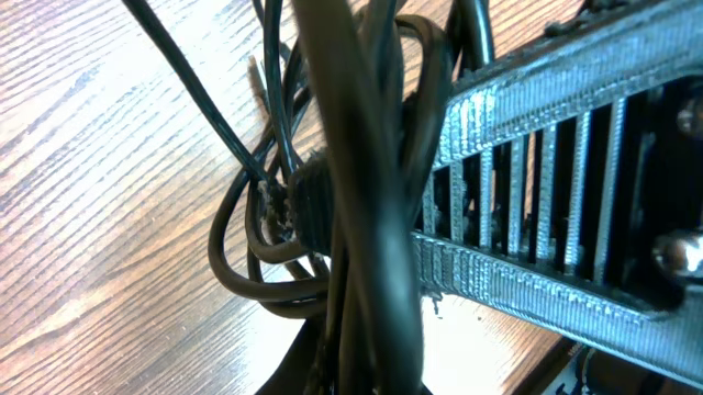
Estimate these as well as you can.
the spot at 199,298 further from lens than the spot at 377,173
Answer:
Yes.
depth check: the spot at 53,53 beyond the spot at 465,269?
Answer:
Yes.
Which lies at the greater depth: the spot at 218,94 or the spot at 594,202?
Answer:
The spot at 218,94.
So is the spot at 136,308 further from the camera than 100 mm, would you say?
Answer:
Yes.
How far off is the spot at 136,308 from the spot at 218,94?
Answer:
171 mm.
